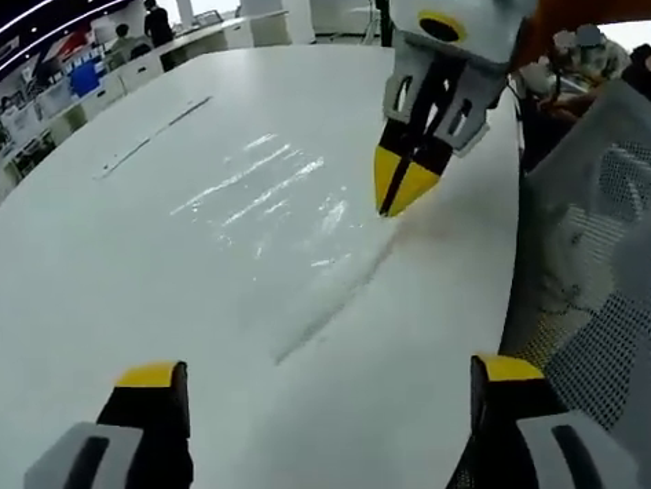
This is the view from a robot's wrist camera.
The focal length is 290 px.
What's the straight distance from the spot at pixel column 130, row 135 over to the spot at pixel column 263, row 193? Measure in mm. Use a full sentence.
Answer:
The spot at pixel column 130, row 135 and the spot at pixel column 263, row 193 sit about 442 mm from each other.
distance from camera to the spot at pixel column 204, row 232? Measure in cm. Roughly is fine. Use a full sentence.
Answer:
The camera sees the spot at pixel column 204, row 232 at a depth of 27 cm.
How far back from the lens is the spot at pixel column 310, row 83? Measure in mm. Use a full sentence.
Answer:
The distance between the lens and the spot at pixel column 310, row 83 is 503 mm.
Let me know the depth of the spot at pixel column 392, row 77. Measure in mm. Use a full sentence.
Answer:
In camera coordinates, the spot at pixel column 392, row 77 has a depth of 178 mm.
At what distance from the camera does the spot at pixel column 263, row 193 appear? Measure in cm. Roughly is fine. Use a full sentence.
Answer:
From the viewpoint of this photo, the spot at pixel column 263, row 193 is 29 cm away.
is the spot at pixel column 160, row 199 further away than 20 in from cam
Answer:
No.
